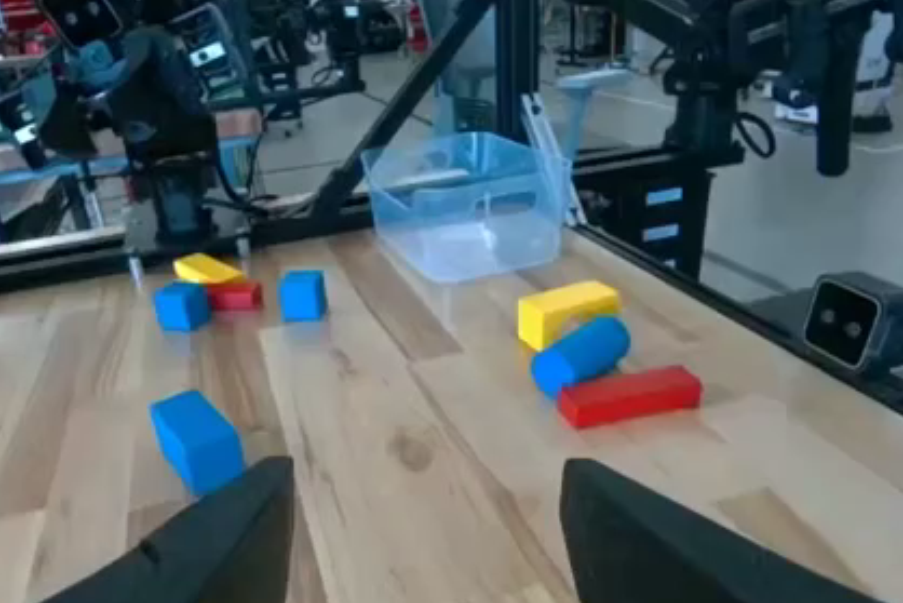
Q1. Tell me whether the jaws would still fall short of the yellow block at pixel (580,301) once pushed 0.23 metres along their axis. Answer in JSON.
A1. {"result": true}

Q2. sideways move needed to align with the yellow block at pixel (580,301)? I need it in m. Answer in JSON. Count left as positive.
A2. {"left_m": -0.123}

